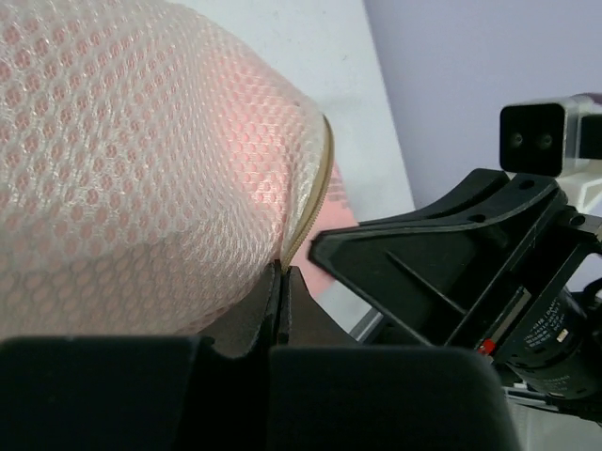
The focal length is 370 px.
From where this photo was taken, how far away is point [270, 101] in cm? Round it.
Roughly 15 centimeters from the viewpoint.

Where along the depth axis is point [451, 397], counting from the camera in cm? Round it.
Its depth is about 3 centimeters.

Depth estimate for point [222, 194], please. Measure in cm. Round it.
It's roughly 13 centimeters from the lens.

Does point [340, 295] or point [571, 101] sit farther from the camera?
The farther one is point [340, 295].

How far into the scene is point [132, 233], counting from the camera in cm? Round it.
11 centimeters, roughly.

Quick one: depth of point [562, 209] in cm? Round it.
Close to 17 centimeters.

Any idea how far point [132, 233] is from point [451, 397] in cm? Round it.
Estimated: 11 centimeters.

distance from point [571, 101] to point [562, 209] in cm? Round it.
About 6 centimeters apart.

